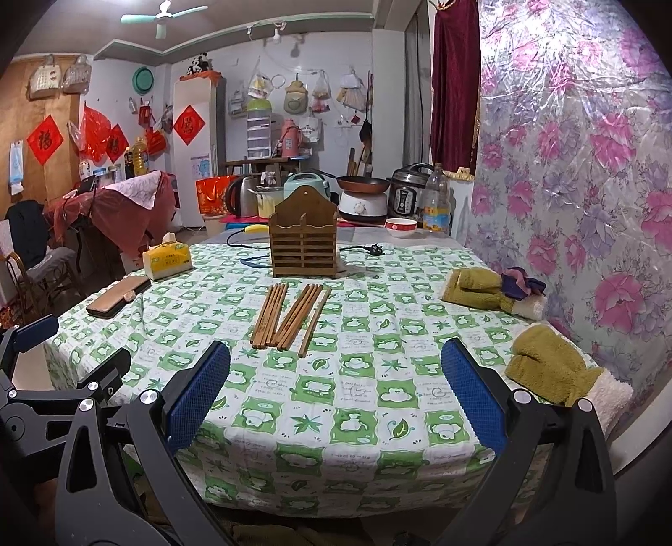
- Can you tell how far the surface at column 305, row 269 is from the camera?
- Approx. 22.3 in.
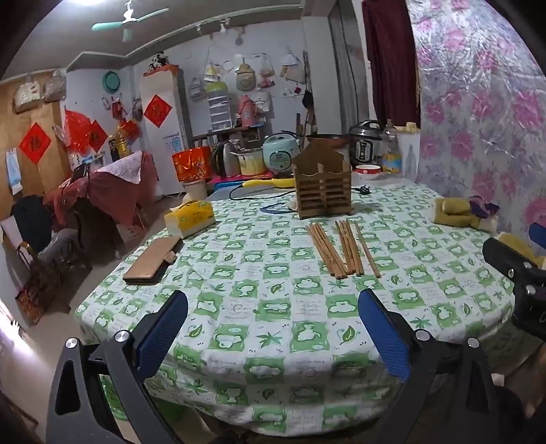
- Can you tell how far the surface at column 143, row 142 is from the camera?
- Approx. 95.9 in.
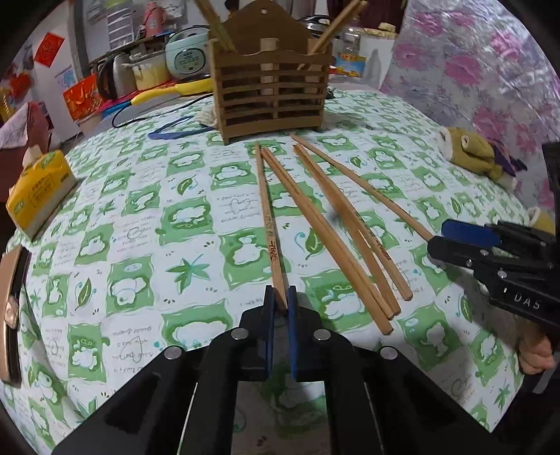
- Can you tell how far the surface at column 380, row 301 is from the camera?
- Approx. 4.8 in.
